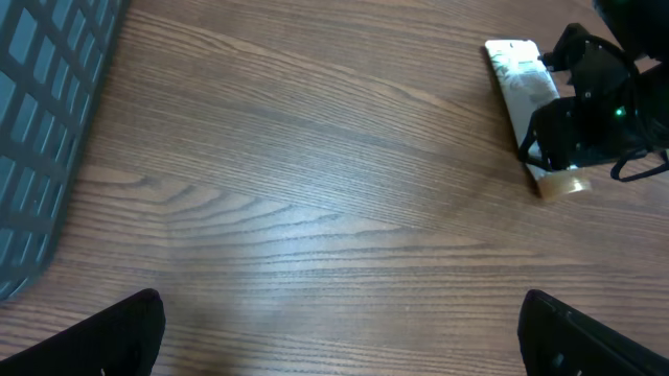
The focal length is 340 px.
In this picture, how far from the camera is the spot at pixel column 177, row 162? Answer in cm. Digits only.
31.3
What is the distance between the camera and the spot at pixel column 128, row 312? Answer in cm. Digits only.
8.0
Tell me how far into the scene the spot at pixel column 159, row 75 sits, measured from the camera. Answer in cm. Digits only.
32.5
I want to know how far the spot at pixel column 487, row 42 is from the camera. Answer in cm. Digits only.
42.7
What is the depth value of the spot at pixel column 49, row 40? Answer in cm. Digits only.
20.4
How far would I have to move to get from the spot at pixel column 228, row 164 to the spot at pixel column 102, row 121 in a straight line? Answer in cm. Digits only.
11.6
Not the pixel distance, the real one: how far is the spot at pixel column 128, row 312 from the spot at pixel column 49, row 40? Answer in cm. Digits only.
21.2
